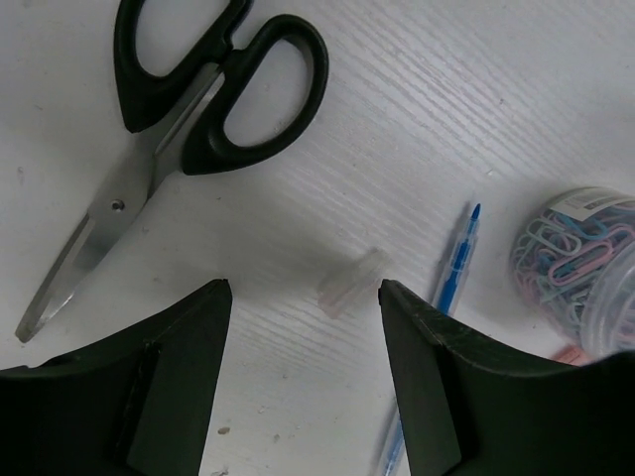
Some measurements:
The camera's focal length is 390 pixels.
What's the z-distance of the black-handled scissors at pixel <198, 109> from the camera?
Roughly 12.5 cm.
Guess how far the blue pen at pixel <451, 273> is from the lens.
Roughly 15.4 cm.
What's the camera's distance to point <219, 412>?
Roughly 17.1 cm.
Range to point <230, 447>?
Roughly 17.9 cm.
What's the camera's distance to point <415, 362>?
Roughly 9.5 cm.
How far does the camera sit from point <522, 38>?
Roughly 13.0 cm.
